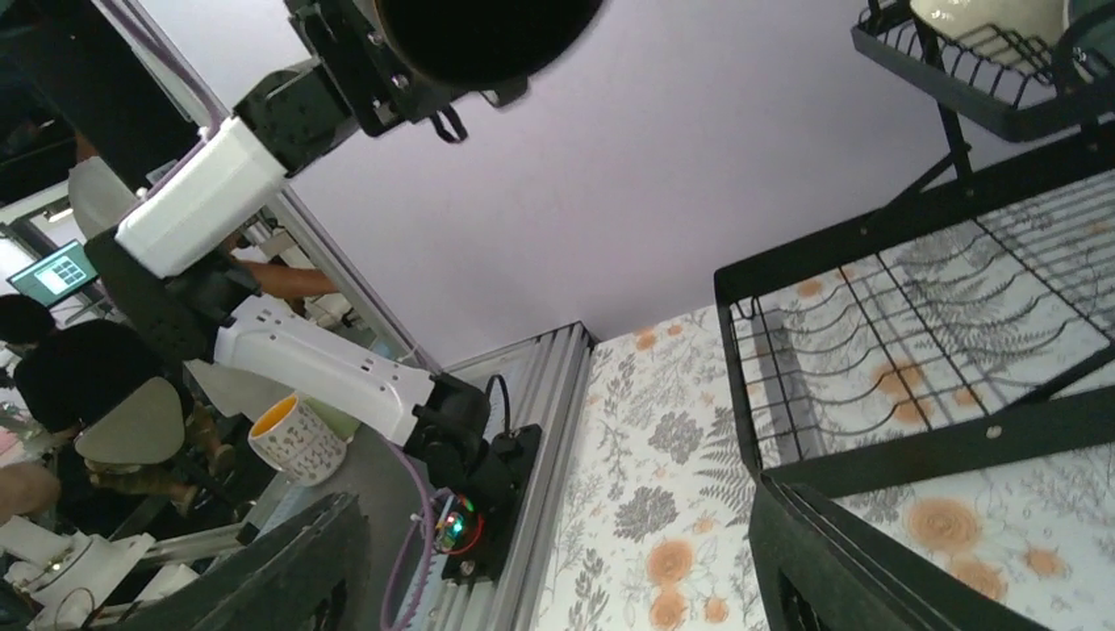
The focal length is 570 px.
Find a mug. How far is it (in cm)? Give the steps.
Position in the image: (296, 443)
Edge pixels: (265, 412), (329, 476)
Apparent span = √((329 − 265)² + (476 − 412)²) = 91 px
Actual span ≈ 14.0 cm
Distance from the camera = focal length × actual span / apparent span = 570 × 14.0 / 91 = 87.7 cm
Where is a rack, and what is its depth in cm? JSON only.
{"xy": [919, 322], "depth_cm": 51.6}
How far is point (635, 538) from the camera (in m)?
0.49
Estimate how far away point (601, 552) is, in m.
0.50
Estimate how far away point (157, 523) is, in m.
2.75
